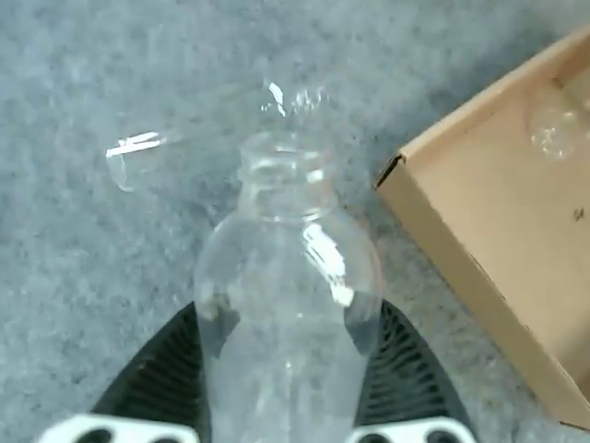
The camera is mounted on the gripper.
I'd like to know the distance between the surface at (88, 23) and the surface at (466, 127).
I get 219 millimetres.
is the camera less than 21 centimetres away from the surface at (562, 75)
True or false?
false
